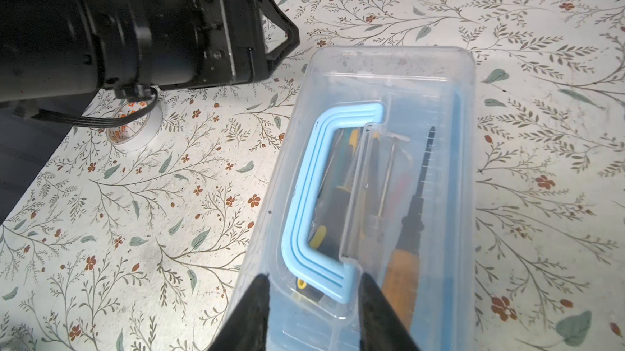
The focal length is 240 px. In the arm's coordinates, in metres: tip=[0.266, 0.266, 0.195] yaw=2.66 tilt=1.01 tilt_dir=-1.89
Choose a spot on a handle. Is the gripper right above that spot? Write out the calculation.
Handle: pixel (305, 178)
Where the gripper would land: (335, 290)
Gap right in the picture ≈ -0.019 m
Gap up in the picture ≈ 0.069 m
Picture right, in the arm's axes = (cos(yaw), sin(yaw)) = (cos(2.66), sin(2.66)) = (-0.886, 0.463)
Picture up, in the arm's axes = (-sin(yaw), cos(yaw)) = (-0.463, -0.886)
Move = gap right × picture right + gap up × picture up = -0.019 × (-0.886, 0.463) + 0.069 × (-0.463, -0.886) = (-0.015, -0.070) m
Goal = tip + move = (0.266, 0.266) + (-0.015, -0.070) = (0.251, 0.196) m
Distance to move = √((-0.015)² + (-0.070)²) = 0.072 m
Lined up (within 0.02 m)? 0.072 ≥ 0.02, so no
